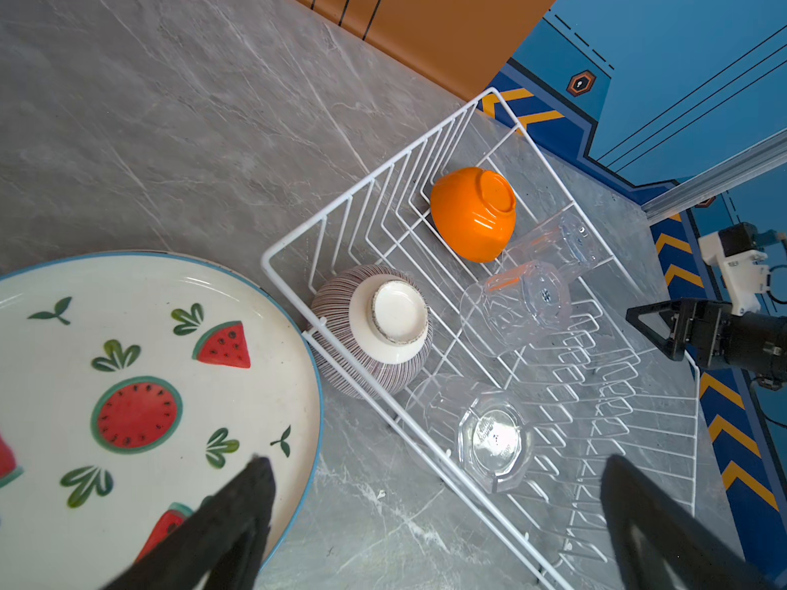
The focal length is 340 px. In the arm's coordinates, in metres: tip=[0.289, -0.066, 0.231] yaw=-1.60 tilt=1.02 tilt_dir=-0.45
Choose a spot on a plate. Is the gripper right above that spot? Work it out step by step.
Plate: at (146, 375)
Where the gripper would land: (290, 461)
Gap right in the picture ≈ -0.091 m
Gap up in the picture ≈ 0.047 m
Picture right, in the arm's axes = (cos(yaw), sin(yaw)) = (cos(-1.60), sin(-1.60)) = (-0.029, -1.000)
Picture up, in the arm's axes = (-sin(yaw), cos(yaw)) = (1.000, -0.029)
Move = gap right × picture right + gap up × picture up = -0.091 × (-0.029, -1.000) + 0.047 × (1.000, -0.029) = (0.050, 0.090) m
Goal = tip + move = (0.289, -0.066) + (0.050, 0.090) = (0.339, 0.024) m
Distance to move = √(0.050² + 0.090²) = 0.103 m
Lined up (within 0.02 m)? 0.103 ≥ 0.02, so no
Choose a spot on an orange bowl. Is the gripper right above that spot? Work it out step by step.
Orange bowl: at (471, 199)
Where the gripper would land: (290, 461)
Gap right in the picture ≈ 0.138 m
Gap up in the picture ≈ 0.237 m
Picture right, in the arm's axes = (cos(yaw), sin(yaw)) = (cos(-1.60), sin(-1.60)) = (-0.029, -1.000)
Picture up, in the arm's axes = (-sin(yaw), cos(yaw)) = (1.000, -0.029)
Move = gap right × picture right + gap up × picture up = 0.138 × (-0.029, -1.000) + 0.237 × (1.000, -0.029) = (0.233, -0.145) m
Goal = tip + move = (0.289, -0.066) + (0.233, -0.145) = (0.522, -0.211) m
Distance to move = √(0.233² + (-0.145)²) = 0.274 m
Lined up (within 0.02 m)? 0.274 ≥ 0.02, so no
